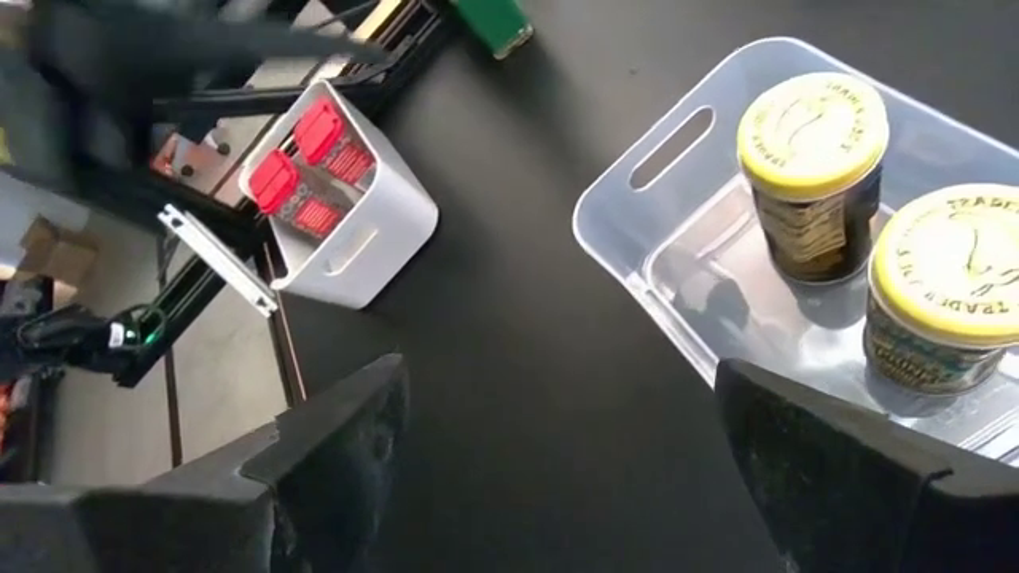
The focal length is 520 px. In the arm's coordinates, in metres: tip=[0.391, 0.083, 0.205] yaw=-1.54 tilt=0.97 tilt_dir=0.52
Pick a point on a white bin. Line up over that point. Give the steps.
White bin: pixel (374, 239)
Going straight down, the gripper lands at: (764, 474)
Gap right in the picture: about -0.230 m
Gap up in the picture: about 0.178 m
Picture right, in the arm's axes = (cos(yaw), sin(yaw)) = (cos(-1.54), sin(-1.54)) = (0.031, -1.000)
Picture up, in the arm's axes = (-sin(yaw), cos(yaw)) = (1.000, 0.031)
Move = gap right * picture right + gap up * picture up = -0.230 * (0.031, -1.000) + 0.178 * (1.000, 0.031) = (0.171, 0.236) m
New position = tip + move = (0.391, 0.083) + (0.171, 0.236) = (0.562, 0.319) m
Distance to move = sqrt(0.171^2 + 0.236^2) = 0.291 m
Lined up before the move (within 0.02 m)? 0.291 >= 0.02, so no
